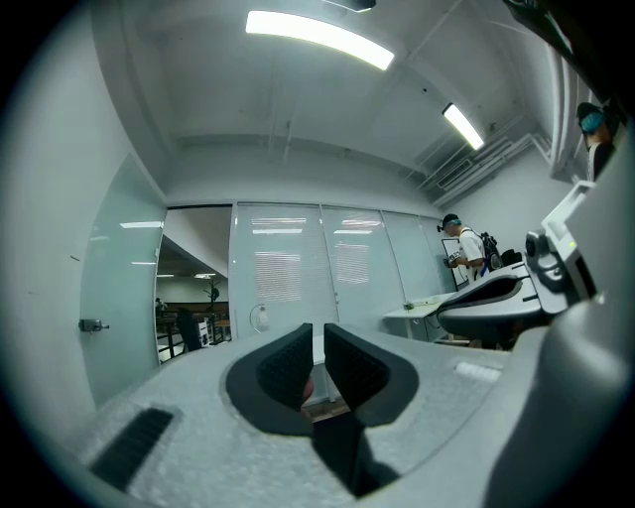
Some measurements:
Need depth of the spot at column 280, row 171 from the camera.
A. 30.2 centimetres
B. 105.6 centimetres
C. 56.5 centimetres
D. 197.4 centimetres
D. 197.4 centimetres
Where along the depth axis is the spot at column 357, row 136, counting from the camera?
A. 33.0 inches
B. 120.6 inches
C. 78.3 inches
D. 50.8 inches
C. 78.3 inches
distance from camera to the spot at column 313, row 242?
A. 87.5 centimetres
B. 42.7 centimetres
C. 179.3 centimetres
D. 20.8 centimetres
C. 179.3 centimetres
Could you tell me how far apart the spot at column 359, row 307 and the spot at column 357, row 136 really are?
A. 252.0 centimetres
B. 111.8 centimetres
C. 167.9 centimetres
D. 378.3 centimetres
A. 252.0 centimetres
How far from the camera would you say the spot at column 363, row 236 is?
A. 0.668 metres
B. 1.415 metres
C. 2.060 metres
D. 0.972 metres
C. 2.060 metres
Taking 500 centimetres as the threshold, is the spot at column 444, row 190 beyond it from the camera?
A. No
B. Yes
A. No
